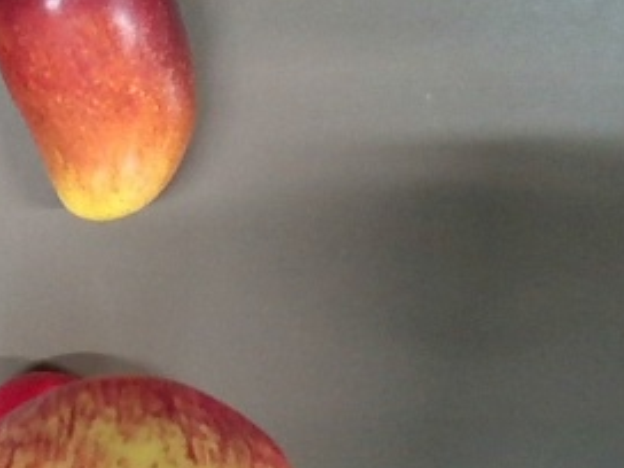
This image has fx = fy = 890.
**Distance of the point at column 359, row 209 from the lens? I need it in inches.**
15.0 inches

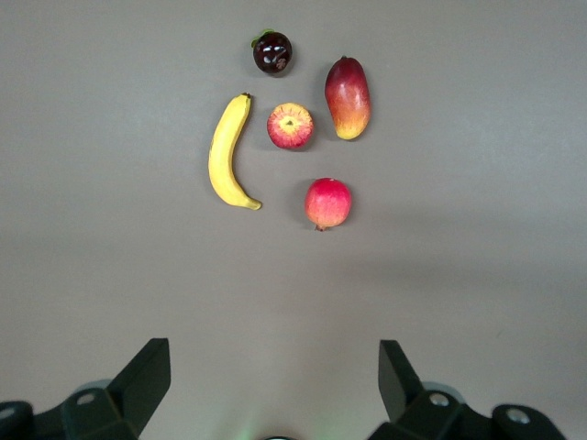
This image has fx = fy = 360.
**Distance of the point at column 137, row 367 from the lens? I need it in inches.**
4.9 inches

